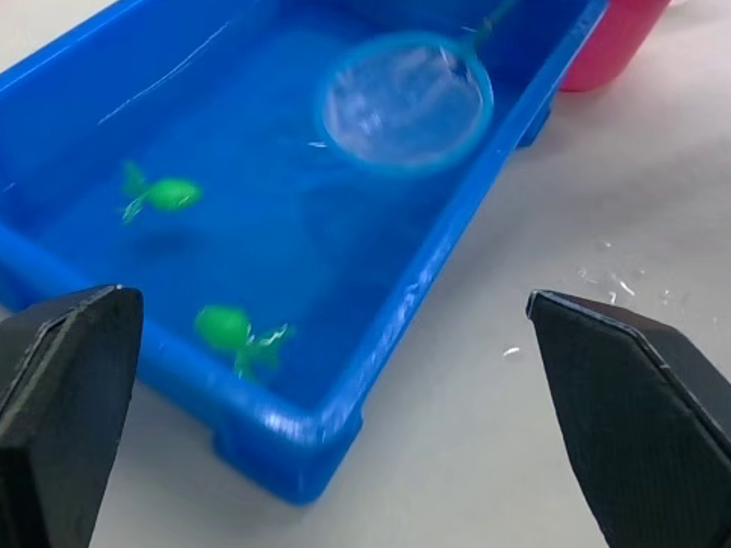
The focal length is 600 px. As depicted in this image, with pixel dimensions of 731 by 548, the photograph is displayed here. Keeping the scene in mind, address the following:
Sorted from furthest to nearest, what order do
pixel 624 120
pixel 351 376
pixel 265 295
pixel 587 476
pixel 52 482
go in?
pixel 624 120 > pixel 265 295 > pixel 351 376 > pixel 587 476 > pixel 52 482

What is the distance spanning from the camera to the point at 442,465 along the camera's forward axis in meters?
0.231

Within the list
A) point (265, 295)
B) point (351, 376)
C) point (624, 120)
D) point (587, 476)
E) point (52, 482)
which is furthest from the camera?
point (624, 120)

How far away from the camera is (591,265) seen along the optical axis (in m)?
0.310

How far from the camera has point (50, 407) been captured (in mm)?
59

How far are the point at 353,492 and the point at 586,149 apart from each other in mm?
251

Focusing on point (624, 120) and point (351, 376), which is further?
point (624, 120)

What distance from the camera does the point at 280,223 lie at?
0.275 m

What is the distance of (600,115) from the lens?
0.384 meters

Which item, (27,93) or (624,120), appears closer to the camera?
(27,93)

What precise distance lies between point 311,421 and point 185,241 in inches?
5.23

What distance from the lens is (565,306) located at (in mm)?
91

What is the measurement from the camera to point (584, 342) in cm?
8.4

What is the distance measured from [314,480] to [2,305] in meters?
0.150

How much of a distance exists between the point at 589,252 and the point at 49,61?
0.880 feet

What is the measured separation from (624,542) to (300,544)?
15.7cm

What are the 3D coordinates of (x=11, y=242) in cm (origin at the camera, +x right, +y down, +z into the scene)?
(-11.4, -1.0, 18.1)

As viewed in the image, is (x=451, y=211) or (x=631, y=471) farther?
(x=451, y=211)

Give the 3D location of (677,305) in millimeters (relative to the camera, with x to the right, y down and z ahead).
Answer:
(154, 15, 304)

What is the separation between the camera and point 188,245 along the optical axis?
0.263 meters

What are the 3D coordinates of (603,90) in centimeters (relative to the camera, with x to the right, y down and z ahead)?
(15.6, -12.1, 40.0)

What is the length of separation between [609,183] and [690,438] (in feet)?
1.018

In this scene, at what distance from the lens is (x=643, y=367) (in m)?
0.072
